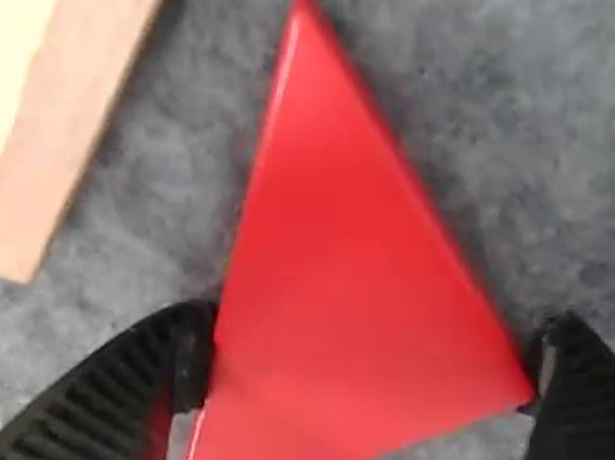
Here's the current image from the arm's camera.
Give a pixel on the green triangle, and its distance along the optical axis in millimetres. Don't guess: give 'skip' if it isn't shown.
skip
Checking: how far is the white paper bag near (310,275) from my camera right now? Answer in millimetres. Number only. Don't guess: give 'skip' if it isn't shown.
skip
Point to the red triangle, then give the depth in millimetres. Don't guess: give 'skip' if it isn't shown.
(345,280), 104 mm
